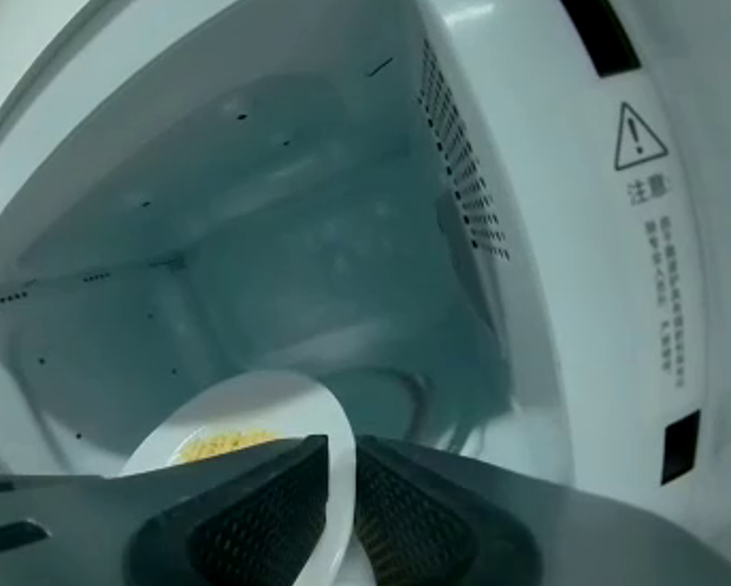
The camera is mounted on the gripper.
> Compare the point at x=386, y=412 with the point at x=329, y=501: which one is closer to the camera?
[A] the point at x=386, y=412
[B] the point at x=329, y=501
B
> Quick one: depth of the point at x=197, y=220?
[A] 28.3cm
[B] 46.0cm
A
> What's the camera's distance to the point at x=369, y=397?
[A] 11.8cm
[B] 16.9cm
[C] 24.2cm
[D] 34.6cm
C
> distance from camera to the point at x=342, y=335?
[A] 34.4cm
[B] 3.8cm
[C] 7.9cm
[D] 16.4cm
A
> Estimate the distance from the camera to the point at x=177, y=331.
[A] 32.5cm
[B] 18.1cm
A
> From the viewpoint of this shot, is the point at x=459, y=382 under 10cm away?
[A] Yes
[B] No
B
